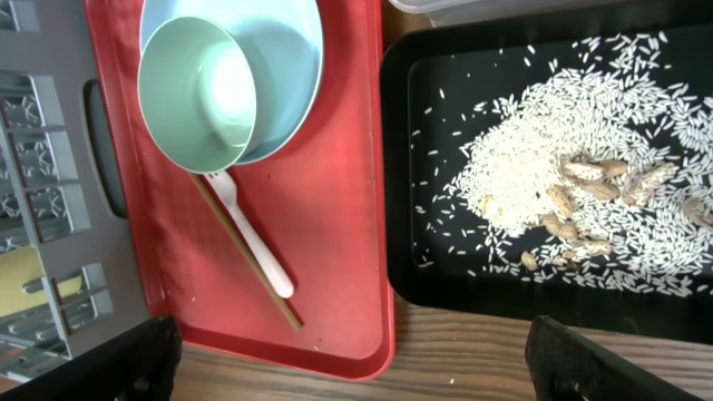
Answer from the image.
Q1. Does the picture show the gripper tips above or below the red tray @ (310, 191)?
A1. The gripper tips appear below the red tray @ (310, 191) in the picture.

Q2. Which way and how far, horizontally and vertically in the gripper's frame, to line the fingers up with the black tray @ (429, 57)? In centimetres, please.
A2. To center the black tray @ (429, 57) on the tool axis, the gripper moves 5.3 centimetres right and 5.7 centimetres up.

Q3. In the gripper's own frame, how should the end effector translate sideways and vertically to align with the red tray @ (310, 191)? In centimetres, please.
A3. The sideways and vertical offset from the gripper's axis to the red tray @ (310, 191) is 3.9 centimetres left and 5.3 centimetres down.

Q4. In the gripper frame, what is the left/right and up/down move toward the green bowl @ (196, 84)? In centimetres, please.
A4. Move the gripper 14.5 centimetres left and 3.1 centimetres up.

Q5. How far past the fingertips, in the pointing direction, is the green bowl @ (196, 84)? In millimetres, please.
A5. Around 270 millimetres forward.

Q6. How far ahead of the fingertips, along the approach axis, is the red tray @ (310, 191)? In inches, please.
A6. Roughly 8.6 inches.

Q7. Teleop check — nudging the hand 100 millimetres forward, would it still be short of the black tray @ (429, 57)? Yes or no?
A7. yes

